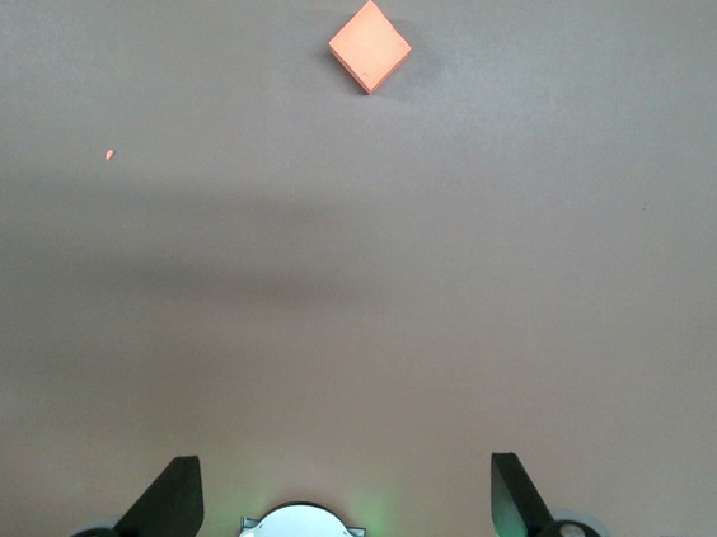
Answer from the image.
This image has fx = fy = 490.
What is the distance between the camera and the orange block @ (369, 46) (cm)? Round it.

51cm

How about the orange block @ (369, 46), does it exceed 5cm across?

yes

